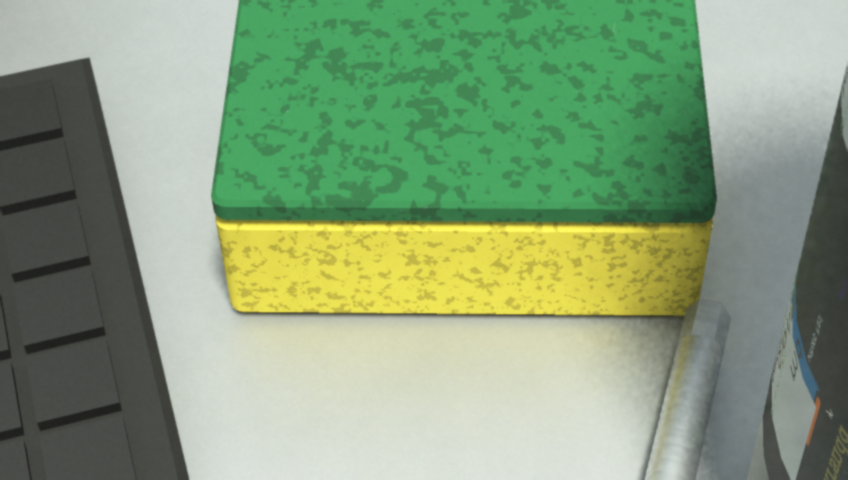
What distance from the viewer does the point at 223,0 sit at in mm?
419

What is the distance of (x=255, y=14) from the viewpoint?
1.186 feet

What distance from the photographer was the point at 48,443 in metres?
0.317

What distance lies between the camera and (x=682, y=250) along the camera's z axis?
335 mm

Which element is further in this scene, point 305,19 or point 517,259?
point 305,19

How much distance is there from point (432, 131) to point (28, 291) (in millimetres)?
88

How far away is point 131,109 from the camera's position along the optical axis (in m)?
0.396

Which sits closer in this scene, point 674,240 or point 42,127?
point 674,240

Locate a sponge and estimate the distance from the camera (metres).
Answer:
[465,157], 0.334 metres

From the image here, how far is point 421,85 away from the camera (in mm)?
347

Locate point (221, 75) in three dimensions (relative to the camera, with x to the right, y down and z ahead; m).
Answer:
(-0.049, -0.040, 0.403)

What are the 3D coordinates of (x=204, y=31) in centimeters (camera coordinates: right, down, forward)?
(-5.4, -5.1, 41.2)

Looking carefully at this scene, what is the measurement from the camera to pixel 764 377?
1.127ft

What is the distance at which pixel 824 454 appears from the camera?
0.829 feet

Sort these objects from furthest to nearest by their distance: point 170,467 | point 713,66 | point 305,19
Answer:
point 713,66 > point 305,19 > point 170,467

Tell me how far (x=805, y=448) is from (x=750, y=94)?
0.499 feet

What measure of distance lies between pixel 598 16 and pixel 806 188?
6.3cm

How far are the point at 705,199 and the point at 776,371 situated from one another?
0.189ft
